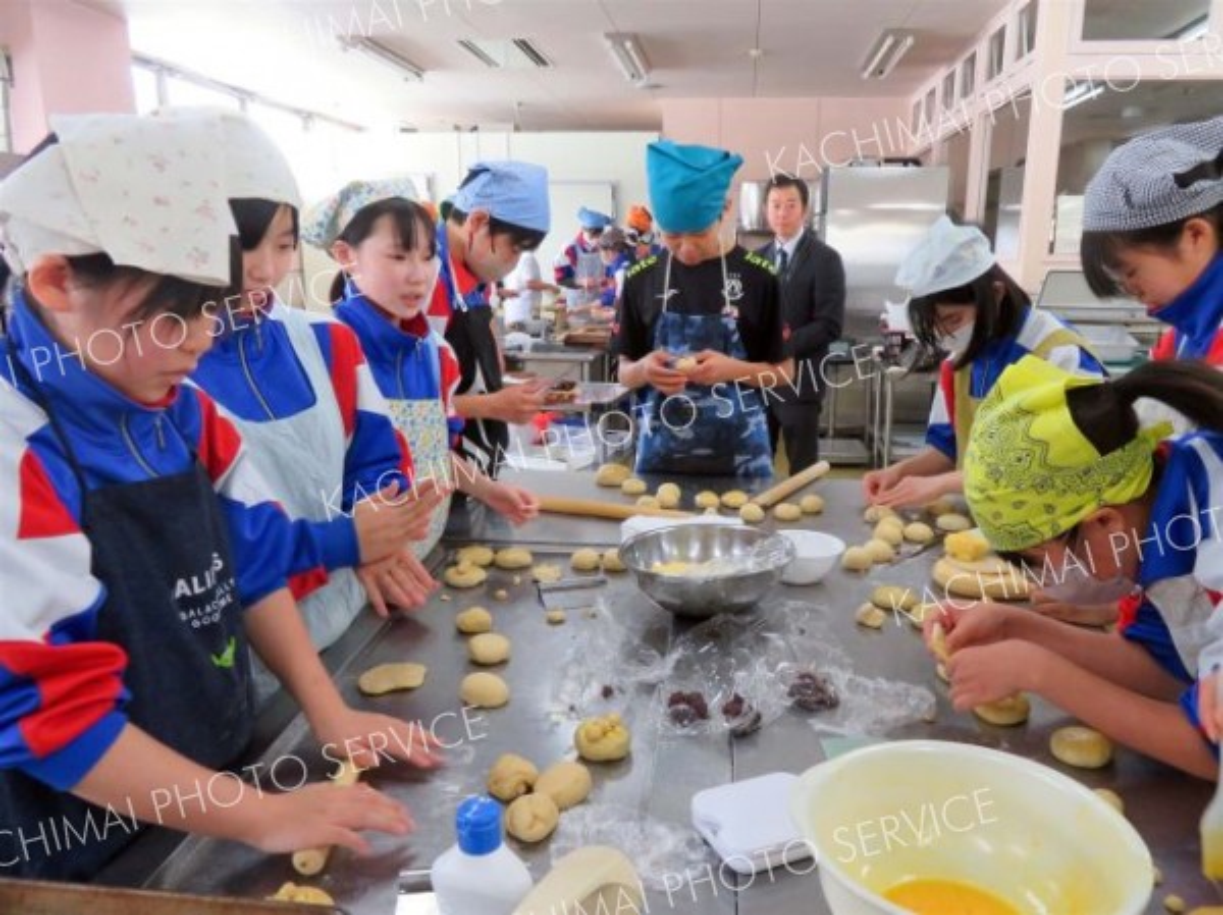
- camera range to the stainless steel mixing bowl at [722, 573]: 1.80 meters
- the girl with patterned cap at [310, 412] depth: 1.82 meters
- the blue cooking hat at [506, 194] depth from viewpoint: 2.57 meters
